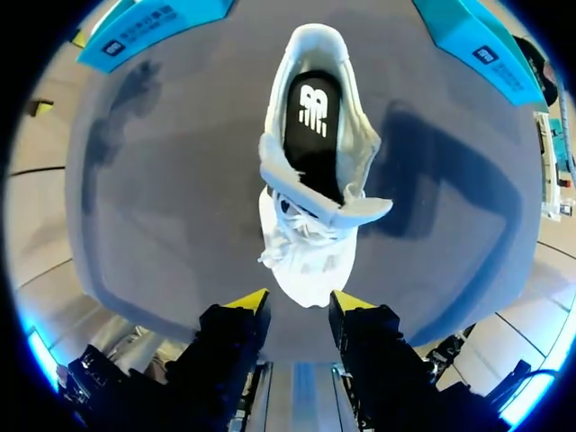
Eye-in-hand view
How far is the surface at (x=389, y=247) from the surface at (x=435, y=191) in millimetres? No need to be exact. Roughly 115 millimetres
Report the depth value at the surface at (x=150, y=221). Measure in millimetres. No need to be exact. Roughly 235 millimetres
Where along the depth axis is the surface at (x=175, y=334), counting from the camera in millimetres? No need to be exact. Roughly 278 millimetres
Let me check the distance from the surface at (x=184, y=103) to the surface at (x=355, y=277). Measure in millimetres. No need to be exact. Roughly 360 millimetres
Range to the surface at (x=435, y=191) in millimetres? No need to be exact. Roughly 232 millimetres
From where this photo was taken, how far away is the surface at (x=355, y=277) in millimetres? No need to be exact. Roughly 254 millimetres
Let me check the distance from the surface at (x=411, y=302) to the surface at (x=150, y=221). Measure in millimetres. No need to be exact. Roughly 458 millimetres
